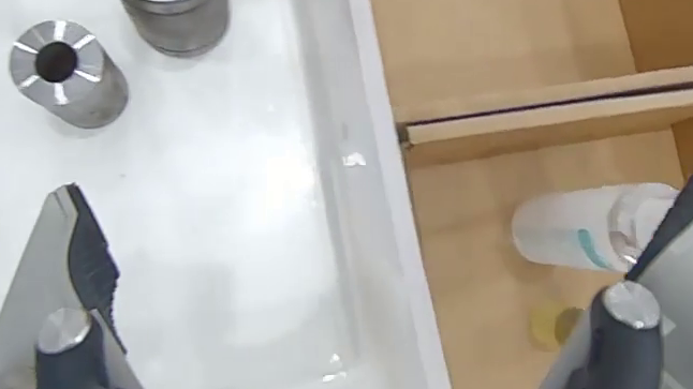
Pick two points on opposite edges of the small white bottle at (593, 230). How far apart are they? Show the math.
Actual span ≈ 3.7 cm
Opposite edges: (593, 189), (593, 271)
Span in the image = 271 - 189 = 82 px
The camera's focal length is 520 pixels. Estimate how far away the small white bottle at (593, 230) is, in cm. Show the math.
Distance = focal length * actual span / span in the image = 520 * 3.7 / 82 = 23.5 cm
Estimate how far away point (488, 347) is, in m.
0.28
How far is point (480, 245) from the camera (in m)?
0.29
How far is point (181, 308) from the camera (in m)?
0.25
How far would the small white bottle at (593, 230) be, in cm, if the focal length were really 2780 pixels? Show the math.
Distance = focal length * actual span / span in the image = 2780 * 3.7 / 82 = 125.4 cm
